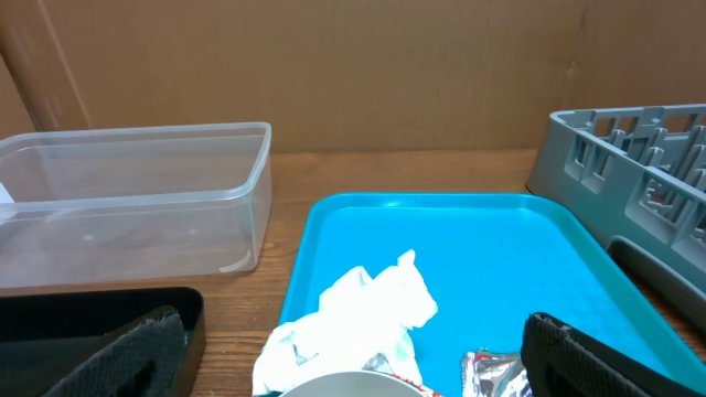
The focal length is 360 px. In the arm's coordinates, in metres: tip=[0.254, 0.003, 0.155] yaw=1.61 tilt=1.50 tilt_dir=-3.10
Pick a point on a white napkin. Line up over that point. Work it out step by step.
White napkin: at (351, 336)
Spot straight below the gripper: below the image
Gap right in the image ≈ -0.002 m
Gap up in the image ≈ 0.097 m
Image right, in the arm's axes = (cos(yaw), sin(yaw)) = (cos(1.61), sin(1.61)) = (-0.039, 0.999)
Image up, in the arm's axes = (-sin(yaw), cos(yaw)) = (-0.999, -0.039)
Move = gap right × image right + gap up × image up = -0.002 × (-0.039, 0.999) + 0.097 × (-0.999, -0.039) = (-0.097, -0.006) m
Goal = tip + move = (0.254, 0.003) + (-0.097, -0.006) = (0.157, -0.003) m
Length of the move = √((-0.097)² + (-0.006)²) = 0.097 m
Lined up already (within 0.02 m)? 0.097 ≥ 0.02, so no
